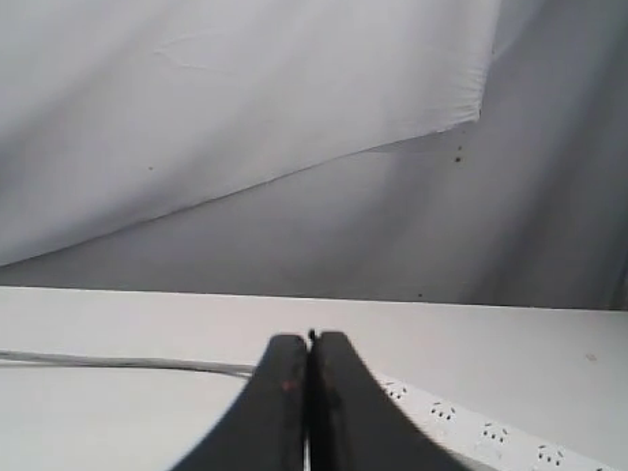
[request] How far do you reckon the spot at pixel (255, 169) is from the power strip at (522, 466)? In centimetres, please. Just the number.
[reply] 61.9
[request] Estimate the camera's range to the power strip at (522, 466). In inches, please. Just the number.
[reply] 20.3
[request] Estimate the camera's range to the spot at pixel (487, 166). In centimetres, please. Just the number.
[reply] 118.2
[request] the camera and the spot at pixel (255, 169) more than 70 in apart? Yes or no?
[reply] No
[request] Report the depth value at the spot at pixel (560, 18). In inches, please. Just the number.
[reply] 44.5
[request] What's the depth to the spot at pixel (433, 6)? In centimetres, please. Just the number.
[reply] 103.7
